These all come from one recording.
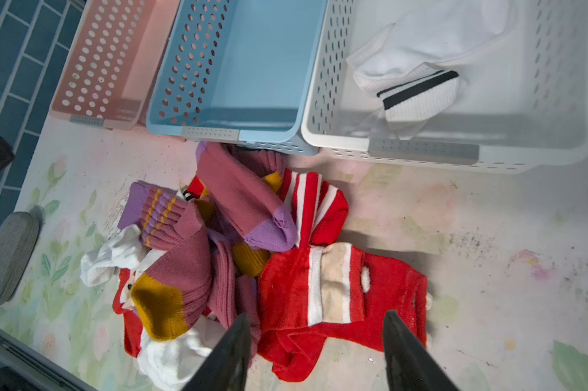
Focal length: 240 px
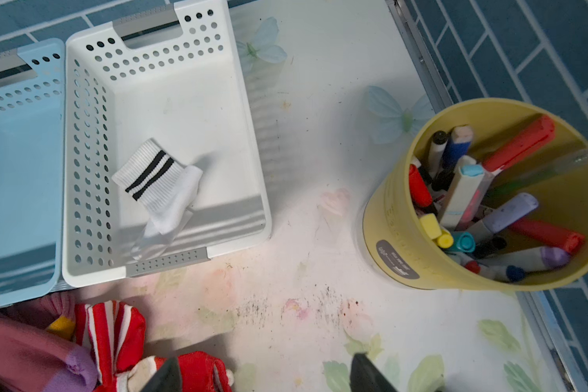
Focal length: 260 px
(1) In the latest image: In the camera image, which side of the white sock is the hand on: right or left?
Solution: right
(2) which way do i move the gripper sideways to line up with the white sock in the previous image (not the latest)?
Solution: right
